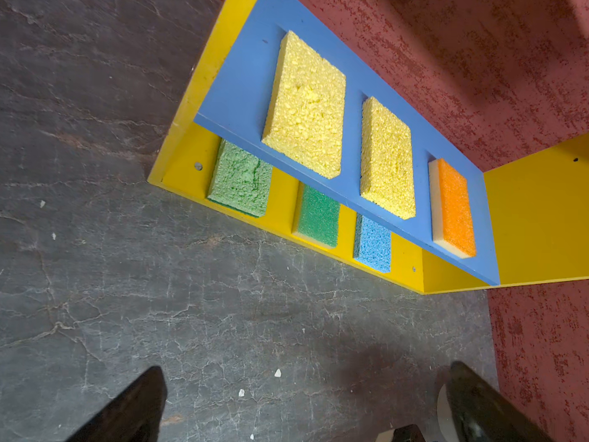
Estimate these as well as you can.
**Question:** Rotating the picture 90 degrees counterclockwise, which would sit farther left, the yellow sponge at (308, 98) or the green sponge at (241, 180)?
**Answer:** the yellow sponge

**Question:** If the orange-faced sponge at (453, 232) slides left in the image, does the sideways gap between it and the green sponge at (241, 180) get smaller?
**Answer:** yes

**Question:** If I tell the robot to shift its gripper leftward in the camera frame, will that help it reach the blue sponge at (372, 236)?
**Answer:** no

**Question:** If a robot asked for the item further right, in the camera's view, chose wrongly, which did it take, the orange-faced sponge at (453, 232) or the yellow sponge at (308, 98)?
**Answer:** the yellow sponge

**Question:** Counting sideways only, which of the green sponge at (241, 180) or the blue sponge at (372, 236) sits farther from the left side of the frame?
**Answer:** the blue sponge

